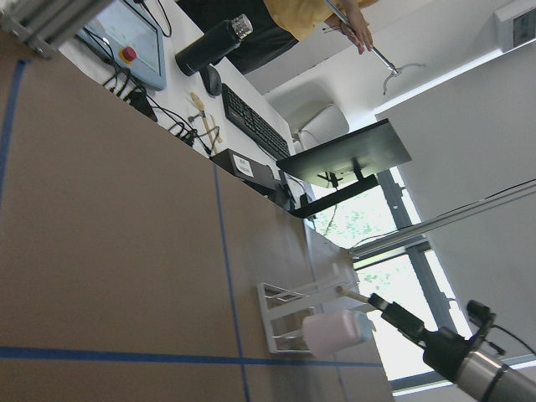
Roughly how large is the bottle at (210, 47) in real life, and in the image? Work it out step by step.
Real size ≈ 22.8 cm
Opposite edges: (181, 69), (248, 20)
Size in pixels = √((248 - 181)² + (69 - 20)²) = 83 px
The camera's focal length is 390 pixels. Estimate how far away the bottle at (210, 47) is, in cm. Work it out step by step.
Depth = focal length × real size / size in pixels = 390 × 22.8 / 83 = 107.1 cm
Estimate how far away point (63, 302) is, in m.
0.419
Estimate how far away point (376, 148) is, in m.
1.120
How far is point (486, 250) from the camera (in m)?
2.242
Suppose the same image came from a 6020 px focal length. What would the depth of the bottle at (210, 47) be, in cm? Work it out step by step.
Depth = focal length × real size / size in pixels = 6020 × 22.8 / 83 = 1653.7 cm
